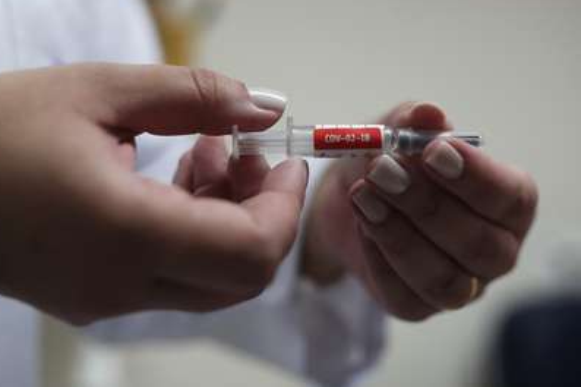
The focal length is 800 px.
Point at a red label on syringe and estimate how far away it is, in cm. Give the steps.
Pixel: (349, 139)
Opposite edges: (313, 139), (384, 139)
Size in the image = 384 − 313 = 71 px
Actual size ≈ 2.3 cm
Distance from the camera = focal length × actual size ÷ size in the image = 800 × 2.3 ÷ 71 = 25.9 cm
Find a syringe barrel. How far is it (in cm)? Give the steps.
Pixel: (338, 141)
Opposite edges: (233, 141), (479, 138)
Size in the image = √((479 − 233)² + (141 − 138)²) = 246 px
Actual size ≈ 8.2 cm
Distance from the camera = focal length × actual size ÷ size in the image = 800 × 8.2 ÷ 246 = 26.7 cm
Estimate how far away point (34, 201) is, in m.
0.205
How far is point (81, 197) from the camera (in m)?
0.202
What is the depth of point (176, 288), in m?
0.215
